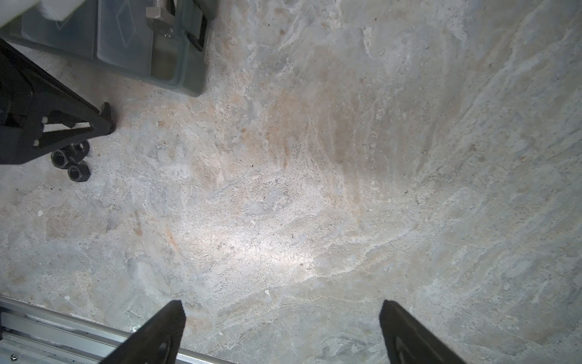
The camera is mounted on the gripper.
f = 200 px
Is it more than 12 cm from the camera to the worktop near (314, 189)? Write 1 for yes and 0 for no.
=> 1
what depth is the box near (188, 82) at
Use centimetres.
=> Looking through the camera, the box near (188, 82) is about 18 cm away.
the camera and the silver screw near (158, 14) more than 50 cm apart? Write 1 for yes and 0 for no.
=> 0
